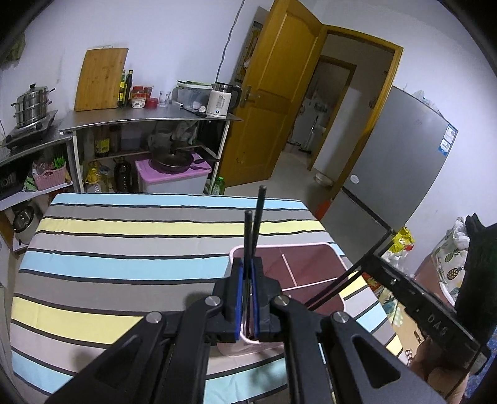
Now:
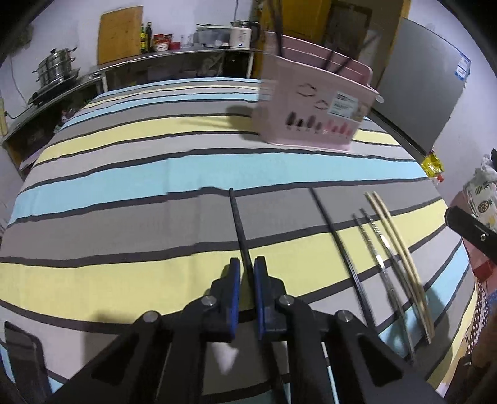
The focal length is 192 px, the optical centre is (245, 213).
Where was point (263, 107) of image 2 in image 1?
hidden
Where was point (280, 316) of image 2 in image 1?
on the gripper
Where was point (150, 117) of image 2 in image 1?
[112, 310]
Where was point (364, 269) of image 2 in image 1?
out of view
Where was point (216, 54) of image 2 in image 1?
[192, 120]
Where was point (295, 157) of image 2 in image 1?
[247, 373]
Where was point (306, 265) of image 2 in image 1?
out of view
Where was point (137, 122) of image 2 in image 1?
[101, 315]
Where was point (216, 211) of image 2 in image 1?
out of view
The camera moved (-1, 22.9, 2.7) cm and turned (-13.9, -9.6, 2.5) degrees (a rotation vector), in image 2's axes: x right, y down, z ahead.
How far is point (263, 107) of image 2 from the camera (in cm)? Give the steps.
In image 1: hidden, so can't triangulate
Depth by eye ~ 22.3 cm
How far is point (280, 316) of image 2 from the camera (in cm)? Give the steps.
In image 1: it moves with the camera, so can't triangulate
Depth by eye ~ 7.1 cm
